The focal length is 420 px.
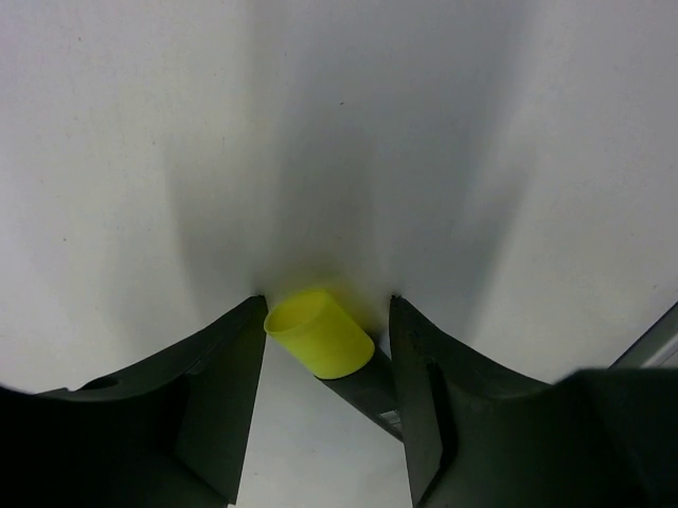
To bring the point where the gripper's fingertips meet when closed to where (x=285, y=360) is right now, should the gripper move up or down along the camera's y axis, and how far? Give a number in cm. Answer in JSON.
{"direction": "down", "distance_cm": 2.6}

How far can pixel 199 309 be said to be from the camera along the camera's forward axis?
0.15m

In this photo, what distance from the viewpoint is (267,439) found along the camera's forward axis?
0.22 m

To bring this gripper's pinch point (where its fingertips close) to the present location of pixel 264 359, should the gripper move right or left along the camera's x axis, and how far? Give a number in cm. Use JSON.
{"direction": "left", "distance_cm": 2.6}

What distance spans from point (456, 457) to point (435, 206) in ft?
0.24

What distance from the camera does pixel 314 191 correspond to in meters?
0.12

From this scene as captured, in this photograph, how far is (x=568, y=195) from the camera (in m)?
0.12

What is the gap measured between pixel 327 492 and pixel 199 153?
24.2cm

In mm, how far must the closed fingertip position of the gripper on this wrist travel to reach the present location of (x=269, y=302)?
20

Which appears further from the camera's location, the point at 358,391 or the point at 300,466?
the point at 300,466

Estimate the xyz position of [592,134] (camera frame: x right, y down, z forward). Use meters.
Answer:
(0.064, -0.031, 0.106)

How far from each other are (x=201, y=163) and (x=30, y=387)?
0.517ft

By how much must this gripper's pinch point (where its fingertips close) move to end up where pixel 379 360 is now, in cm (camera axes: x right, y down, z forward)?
(2.0, 2.1, 0.6)

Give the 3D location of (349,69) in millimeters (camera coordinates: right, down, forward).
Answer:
(1, -43, 96)

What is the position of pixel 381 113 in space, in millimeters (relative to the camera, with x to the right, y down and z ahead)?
(10, -35, 103)

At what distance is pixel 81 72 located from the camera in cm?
9.8

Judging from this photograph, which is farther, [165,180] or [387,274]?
[387,274]

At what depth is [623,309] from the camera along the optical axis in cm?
14.9

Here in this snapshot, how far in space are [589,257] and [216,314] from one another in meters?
0.13

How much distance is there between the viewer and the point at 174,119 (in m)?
0.10

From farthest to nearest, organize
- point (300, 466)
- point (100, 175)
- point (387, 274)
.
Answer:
point (300, 466) > point (387, 274) > point (100, 175)

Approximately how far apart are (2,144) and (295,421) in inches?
6.44

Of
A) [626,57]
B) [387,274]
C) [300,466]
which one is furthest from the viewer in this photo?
[300,466]

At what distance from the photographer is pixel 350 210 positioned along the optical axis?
12.3cm

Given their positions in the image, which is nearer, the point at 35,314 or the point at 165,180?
the point at 165,180

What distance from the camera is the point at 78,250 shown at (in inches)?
5.29
